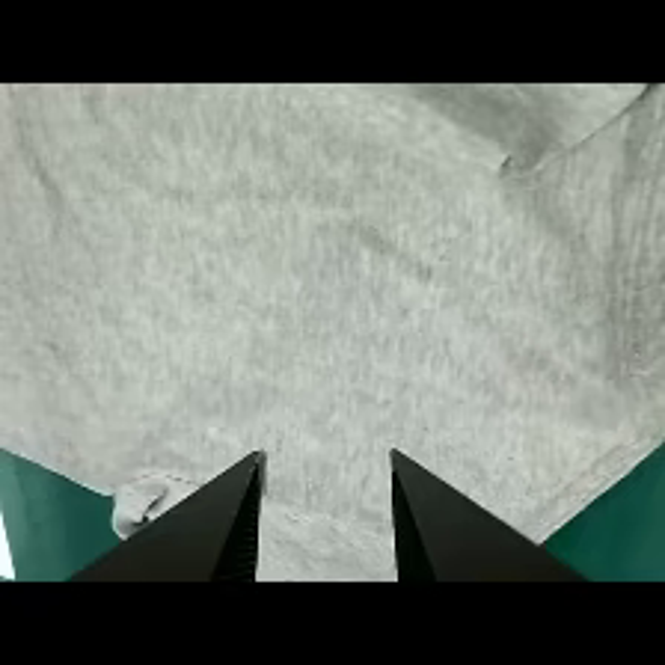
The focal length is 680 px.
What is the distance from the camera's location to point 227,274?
30.4 cm

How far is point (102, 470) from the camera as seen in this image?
0.395m

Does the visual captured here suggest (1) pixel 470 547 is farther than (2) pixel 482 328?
No

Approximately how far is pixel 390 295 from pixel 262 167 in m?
0.073

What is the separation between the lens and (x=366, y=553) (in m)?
0.336

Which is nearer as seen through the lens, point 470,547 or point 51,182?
point 470,547

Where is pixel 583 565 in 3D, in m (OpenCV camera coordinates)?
(0.130, 0.086, 0.300)

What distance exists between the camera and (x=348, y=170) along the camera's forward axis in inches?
10.28

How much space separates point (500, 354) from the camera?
0.882 ft

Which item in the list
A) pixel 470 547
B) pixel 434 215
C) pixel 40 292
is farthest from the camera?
pixel 40 292

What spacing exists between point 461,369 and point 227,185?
0.405 ft

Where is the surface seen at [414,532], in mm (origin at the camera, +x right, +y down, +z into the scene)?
(25, 32, 134)

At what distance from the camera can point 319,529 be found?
0.342 metres

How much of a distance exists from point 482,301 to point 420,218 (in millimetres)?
40

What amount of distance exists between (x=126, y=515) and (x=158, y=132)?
0.681 feet

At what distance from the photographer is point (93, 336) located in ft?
1.154

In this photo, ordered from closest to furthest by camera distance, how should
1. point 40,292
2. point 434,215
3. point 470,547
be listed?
point 470,547 < point 434,215 < point 40,292

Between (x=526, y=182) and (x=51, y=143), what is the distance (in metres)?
0.206

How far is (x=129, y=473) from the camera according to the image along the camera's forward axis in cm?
38.5

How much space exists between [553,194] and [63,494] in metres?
0.334

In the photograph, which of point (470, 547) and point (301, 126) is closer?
point (470, 547)

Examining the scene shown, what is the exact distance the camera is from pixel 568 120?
22.5cm

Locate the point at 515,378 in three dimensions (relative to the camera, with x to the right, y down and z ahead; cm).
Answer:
(9.0, 0.4, 27.1)
